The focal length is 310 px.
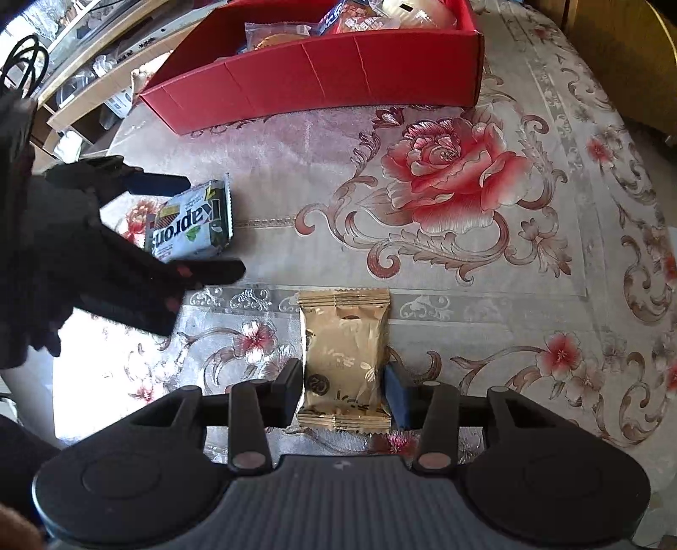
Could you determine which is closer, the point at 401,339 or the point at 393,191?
the point at 401,339

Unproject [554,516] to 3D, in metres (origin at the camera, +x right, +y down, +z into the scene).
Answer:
(0.036, 0.038, 0.034)

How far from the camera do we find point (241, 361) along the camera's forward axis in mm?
186

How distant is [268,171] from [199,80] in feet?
0.339

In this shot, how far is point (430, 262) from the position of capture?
174 millimetres

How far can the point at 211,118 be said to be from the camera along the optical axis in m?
0.240

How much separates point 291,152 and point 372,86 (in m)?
0.079

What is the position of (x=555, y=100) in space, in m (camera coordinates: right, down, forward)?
(0.175, -0.159, 0.177)

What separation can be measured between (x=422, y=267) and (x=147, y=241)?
20.7cm

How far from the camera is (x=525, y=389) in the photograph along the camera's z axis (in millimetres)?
145

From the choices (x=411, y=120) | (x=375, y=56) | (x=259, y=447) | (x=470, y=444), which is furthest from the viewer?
(x=411, y=120)

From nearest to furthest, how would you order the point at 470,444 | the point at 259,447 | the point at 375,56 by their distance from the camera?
the point at 259,447 < the point at 470,444 < the point at 375,56

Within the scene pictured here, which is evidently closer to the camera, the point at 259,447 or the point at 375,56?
the point at 259,447

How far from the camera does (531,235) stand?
0.532 feet

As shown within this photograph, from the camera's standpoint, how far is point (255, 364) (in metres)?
0.184

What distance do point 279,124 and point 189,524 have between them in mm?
265

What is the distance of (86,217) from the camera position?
133 millimetres

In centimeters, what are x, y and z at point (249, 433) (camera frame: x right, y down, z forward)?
(-2.2, 3.3, 6.6)

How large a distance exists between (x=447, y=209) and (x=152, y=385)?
0.238 metres

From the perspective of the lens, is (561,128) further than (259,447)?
Yes

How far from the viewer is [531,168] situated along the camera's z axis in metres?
0.171

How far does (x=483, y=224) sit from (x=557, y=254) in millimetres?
50

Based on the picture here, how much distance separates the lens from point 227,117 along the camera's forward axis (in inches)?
9.41
